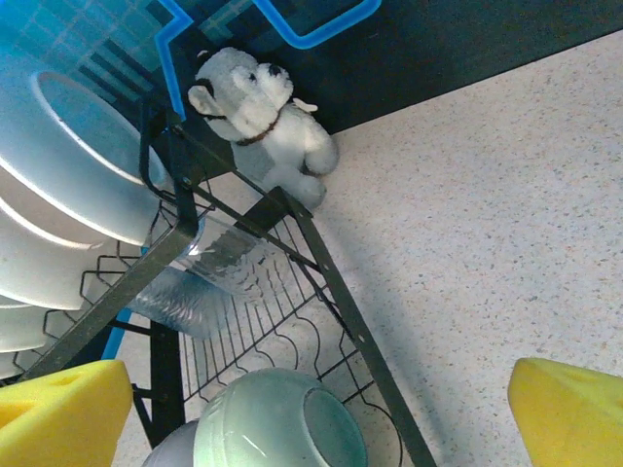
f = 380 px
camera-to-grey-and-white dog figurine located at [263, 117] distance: 47.1 centimeters.
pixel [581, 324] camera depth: 29.9 centimeters.
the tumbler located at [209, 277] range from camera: 45.8 centimeters.
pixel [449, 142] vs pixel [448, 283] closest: Pixel [448, 283].
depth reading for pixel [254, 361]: 46.3 centimeters.
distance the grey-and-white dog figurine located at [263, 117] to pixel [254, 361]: 30.0 centimeters.
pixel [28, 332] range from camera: 28.8 centimeters.
